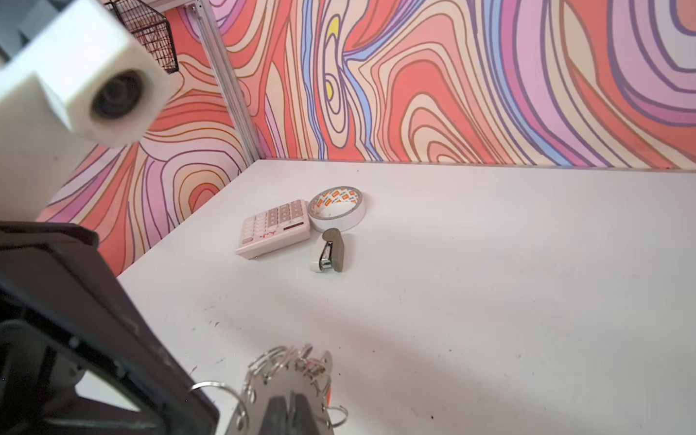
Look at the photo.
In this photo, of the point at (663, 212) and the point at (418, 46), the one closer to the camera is the point at (663, 212).
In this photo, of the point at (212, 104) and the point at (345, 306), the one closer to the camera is the point at (345, 306).
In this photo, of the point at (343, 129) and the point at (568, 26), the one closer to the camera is the point at (568, 26).
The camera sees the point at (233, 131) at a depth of 31.7 inches.
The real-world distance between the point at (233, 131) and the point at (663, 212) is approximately 29.9 inches.
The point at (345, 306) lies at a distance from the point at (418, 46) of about 16.0 inches.
